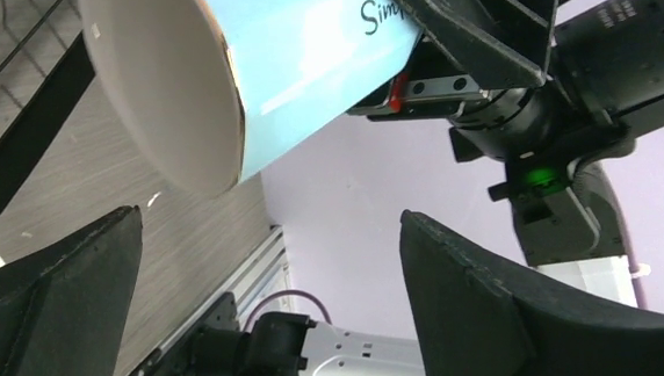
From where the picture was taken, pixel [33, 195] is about 15 in away.
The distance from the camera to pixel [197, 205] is 24 in.
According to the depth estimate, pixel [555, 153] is 12 in from the camera.
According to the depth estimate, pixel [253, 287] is 30 in from the camera.
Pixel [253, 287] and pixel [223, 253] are 4 in apart.
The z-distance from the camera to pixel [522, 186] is 12 in.
